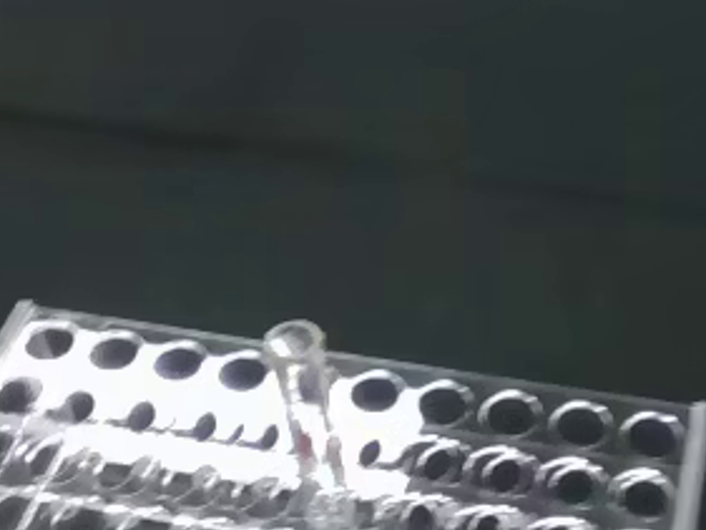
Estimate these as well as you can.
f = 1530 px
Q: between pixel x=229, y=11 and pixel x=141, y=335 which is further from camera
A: Pixel x=229, y=11.
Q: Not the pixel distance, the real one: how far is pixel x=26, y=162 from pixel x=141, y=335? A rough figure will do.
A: 195mm.
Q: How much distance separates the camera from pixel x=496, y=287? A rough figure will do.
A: 654mm.
